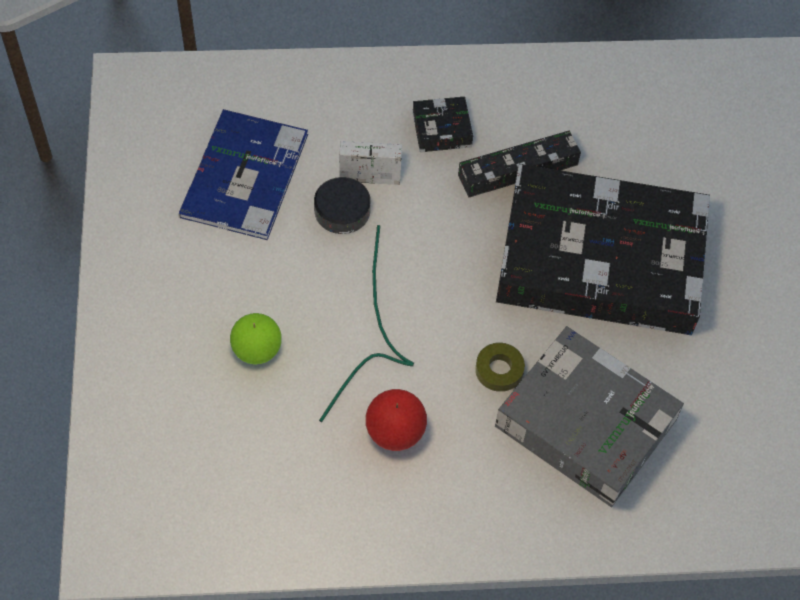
| breadth of the can at pixel (342, 205) | 8 cm |
| the book at pixel (244, 174)_width | 14 cm |
